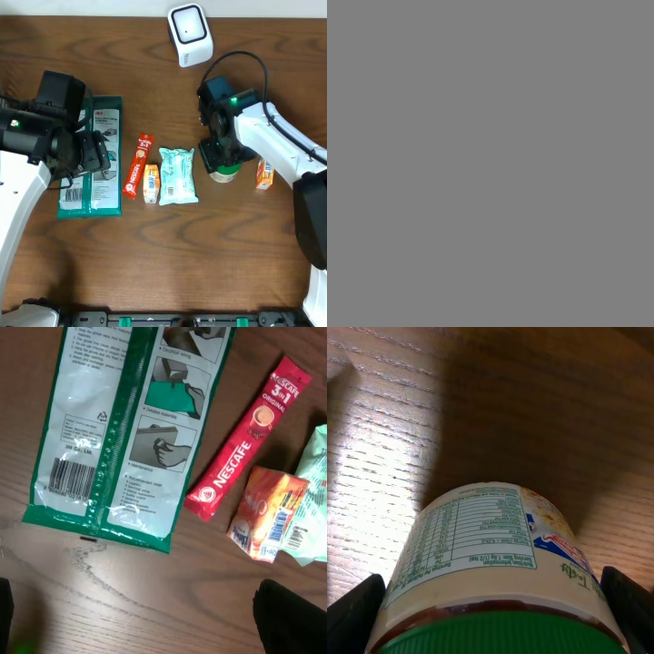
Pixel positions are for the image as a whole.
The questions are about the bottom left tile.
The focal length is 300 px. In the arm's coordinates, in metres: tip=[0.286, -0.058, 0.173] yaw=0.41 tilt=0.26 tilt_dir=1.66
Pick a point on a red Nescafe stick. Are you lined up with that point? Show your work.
Red Nescafe stick: at (248, 441)
Going straight down, the gripper lands at: (114, 489)
Error right in the image ≈ 0.118 m
Error up in the image ≈ 0.041 m
Image right, in the arm's axes = (cos(yaw), sin(yaw)) = (cos(0.41), sin(0.41)) = (0.917, 0.399)
Image up, in the arm's axes = (-sin(yaw), cos(yaw)) = (-0.399, 0.917)
Move = error right · image right + error up · image up = 0.118 · (0.917, 0.399) + 0.041 · (-0.399, 0.917) = (0.092, 0.085) m
Target = tip + move = (0.286, -0.058) + (0.092, 0.085) = (0.378, 0.027) m
Length of the move = √(0.092² + 0.085²) = 0.125 m
Lined up (within 0.02 m)? 0.125 ≥ 0.02, so no
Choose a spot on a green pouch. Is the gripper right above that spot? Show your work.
Green pouch: at (121, 427)
Going straight down, the gripper lands at: (114, 489)
Error right in the image ≈ 0.006 m
Error up in the image ≈ 0.053 m
Image right, in the arm's axes = (cos(yaw), sin(yaw)) = (cos(0.41), sin(0.41)) = (0.917, 0.399)
Image up, in the arm's axes = (-sin(yaw), cos(yaw)) = (-0.399, 0.917)
Move = error right · image right + error up · image up = 0.006 · (0.917, 0.399) + 0.053 · (-0.399, 0.917) = (-0.016, 0.051) m
Target = tip + move = (0.286, -0.058) + (-0.016, 0.051) = (0.270, -0.007) m
Length of the move = √((-0.016)² + 0.051²) = 0.053 m
Lined up (within 0.02 m)? 0.053 ≥ 0.02, so no
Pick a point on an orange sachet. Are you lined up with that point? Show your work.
Orange sachet: at (270, 512)
Going straight down, the gripper lands at: (114, 489)
Error right in the image ≈ 0.122 m
Error up in the image ≈ -0.013 m
Image right, in the arm's axes = (cos(yaw), sin(yaw)) = (cos(0.41), sin(0.41)) = (0.917, 0.399)
Image up, in the arm's axes = (-sin(yaw), cos(yaw)) = (-0.399, 0.917)
Move = error right · image right + error up · image up = 0.122 · (0.917, 0.399) + (-0.013) · (-0.399, 0.917) = (0.117, 0.037) m
Target = tip + move = (0.286, -0.058) + (0.117, 0.037) = (0.403, -0.021) m
Length of the move = √(0.117² + 0.037²) = 0.123 m
Lined up (within 0.02 m)? 0.123 ≥ 0.02, so no
